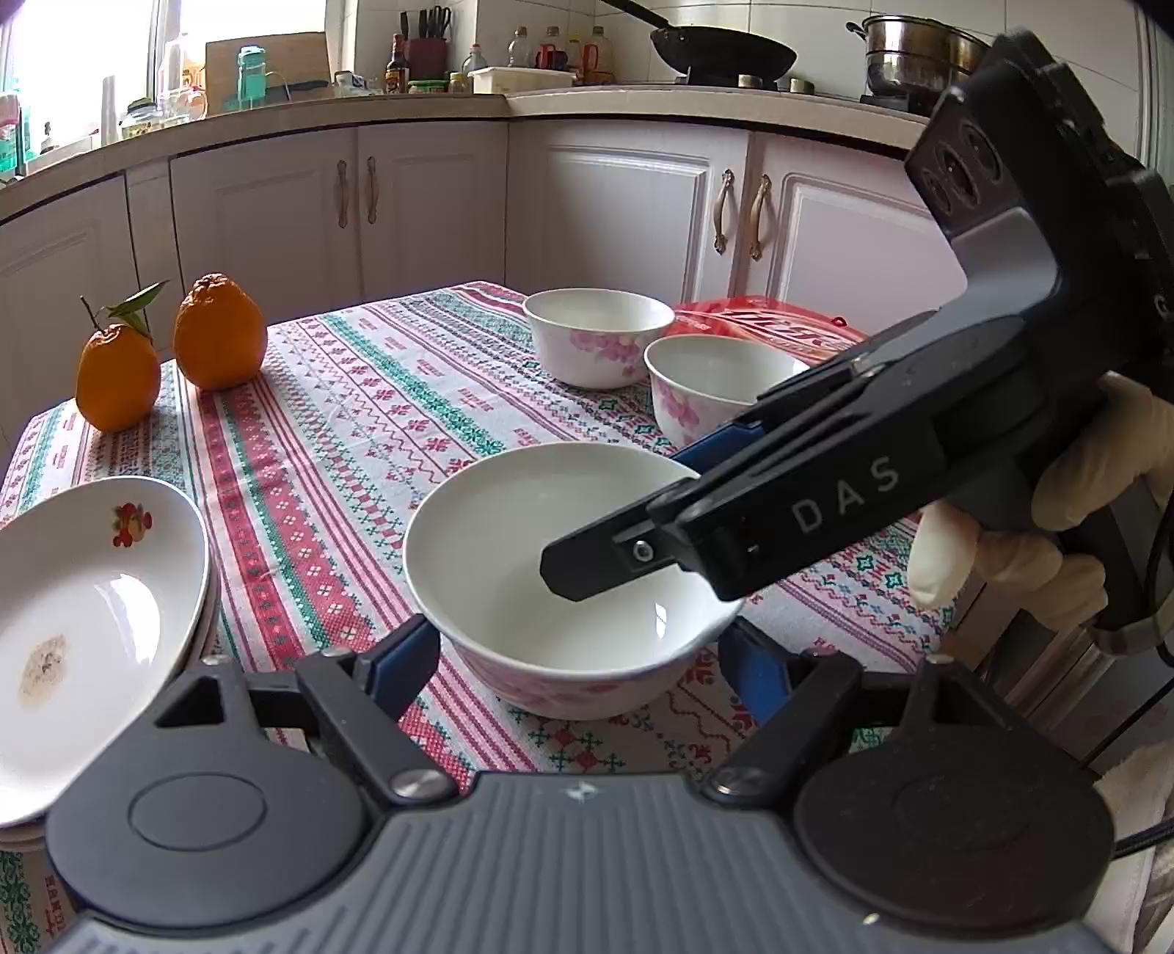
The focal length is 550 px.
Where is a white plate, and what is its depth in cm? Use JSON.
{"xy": [132, 597], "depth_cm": 17.9}
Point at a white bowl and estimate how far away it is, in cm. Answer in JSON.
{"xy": [593, 336], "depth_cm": 33.7}
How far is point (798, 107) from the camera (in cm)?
57.9
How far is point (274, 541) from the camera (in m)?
0.23
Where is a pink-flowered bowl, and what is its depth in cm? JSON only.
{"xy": [731, 379], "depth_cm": 34.8}
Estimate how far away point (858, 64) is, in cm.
81.1
